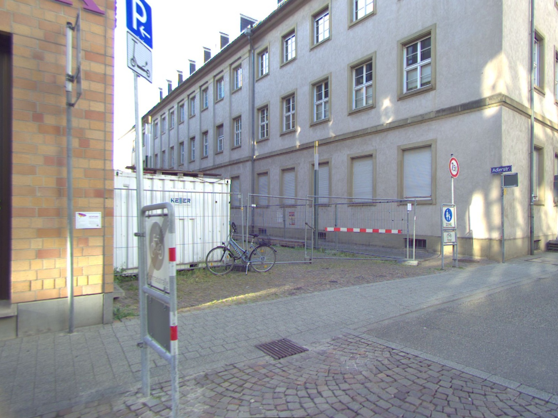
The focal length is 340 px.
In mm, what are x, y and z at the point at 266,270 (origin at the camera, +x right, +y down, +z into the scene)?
(-312, 1523, 8866)

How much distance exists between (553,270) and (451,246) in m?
3.49

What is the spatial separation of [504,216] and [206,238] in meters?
9.84

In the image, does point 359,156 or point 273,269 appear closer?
point 273,269

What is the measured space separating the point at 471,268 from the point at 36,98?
10295 mm

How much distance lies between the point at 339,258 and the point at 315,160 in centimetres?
825

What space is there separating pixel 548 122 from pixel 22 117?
17690 millimetres

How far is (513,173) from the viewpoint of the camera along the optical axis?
10704mm

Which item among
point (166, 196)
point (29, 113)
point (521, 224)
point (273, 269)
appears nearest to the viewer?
point (29, 113)

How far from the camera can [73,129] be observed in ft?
14.8

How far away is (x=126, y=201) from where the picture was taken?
25.6 feet

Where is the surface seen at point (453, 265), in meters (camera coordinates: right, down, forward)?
(4.96, 1.54, 9.73)

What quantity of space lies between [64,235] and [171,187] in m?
4.18

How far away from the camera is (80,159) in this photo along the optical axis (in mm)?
4565

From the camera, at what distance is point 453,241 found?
9936mm

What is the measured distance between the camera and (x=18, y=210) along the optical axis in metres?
4.16

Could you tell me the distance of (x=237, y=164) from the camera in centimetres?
2450

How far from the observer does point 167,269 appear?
799 centimetres

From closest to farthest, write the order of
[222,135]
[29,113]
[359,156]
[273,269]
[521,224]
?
[29,113]
[273,269]
[521,224]
[359,156]
[222,135]

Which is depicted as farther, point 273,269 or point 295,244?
point 295,244

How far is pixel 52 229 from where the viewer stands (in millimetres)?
4360

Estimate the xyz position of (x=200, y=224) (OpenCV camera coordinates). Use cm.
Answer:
(-206, 38, 895)

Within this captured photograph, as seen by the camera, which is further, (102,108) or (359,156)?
(359,156)
